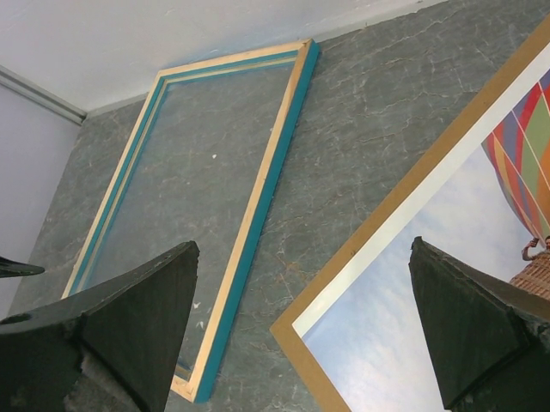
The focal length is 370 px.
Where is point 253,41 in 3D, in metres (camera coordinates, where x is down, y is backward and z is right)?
(-0.244, -0.555, -0.031)

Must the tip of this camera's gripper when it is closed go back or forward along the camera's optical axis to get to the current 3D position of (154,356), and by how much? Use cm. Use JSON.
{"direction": "back", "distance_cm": 4.0}

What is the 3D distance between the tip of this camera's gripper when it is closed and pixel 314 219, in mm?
239

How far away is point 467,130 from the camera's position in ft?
1.028

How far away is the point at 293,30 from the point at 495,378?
516mm

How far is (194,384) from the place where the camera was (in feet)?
1.244

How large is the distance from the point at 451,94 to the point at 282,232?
0.219m

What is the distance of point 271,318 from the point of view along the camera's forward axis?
375 mm

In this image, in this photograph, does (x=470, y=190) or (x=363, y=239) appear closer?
(x=470, y=190)

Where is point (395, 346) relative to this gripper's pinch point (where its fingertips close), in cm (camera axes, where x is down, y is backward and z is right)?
(9.5, -13.9, 8.5)

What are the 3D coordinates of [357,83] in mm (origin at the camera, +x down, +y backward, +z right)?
(-139, -416, 95)

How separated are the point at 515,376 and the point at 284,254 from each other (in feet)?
1.073

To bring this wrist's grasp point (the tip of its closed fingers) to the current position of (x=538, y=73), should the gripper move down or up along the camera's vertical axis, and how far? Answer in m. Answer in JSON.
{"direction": "up", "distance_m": 0.129}

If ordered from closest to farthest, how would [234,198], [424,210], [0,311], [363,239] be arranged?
1. [424,210]
2. [363,239]
3. [234,198]
4. [0,311]

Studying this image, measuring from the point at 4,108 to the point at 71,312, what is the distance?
0.910 meters

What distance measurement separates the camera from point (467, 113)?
32.0 centimetres

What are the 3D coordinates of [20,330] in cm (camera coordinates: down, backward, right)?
(2.1, -6.5, -4.2)

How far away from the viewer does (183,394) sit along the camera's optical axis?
380 mm

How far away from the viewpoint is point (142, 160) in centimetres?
64.0

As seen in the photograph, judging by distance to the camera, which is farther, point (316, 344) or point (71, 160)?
point (71, 160)

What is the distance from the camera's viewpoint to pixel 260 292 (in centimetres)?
39.4

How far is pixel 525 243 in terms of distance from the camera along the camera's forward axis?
0.845 ft

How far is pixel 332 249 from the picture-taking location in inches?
14.22

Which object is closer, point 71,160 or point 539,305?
point 539,305

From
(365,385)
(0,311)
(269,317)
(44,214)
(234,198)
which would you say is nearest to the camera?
(365,385)

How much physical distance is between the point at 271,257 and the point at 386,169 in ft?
0.500

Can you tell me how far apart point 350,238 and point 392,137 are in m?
0.110
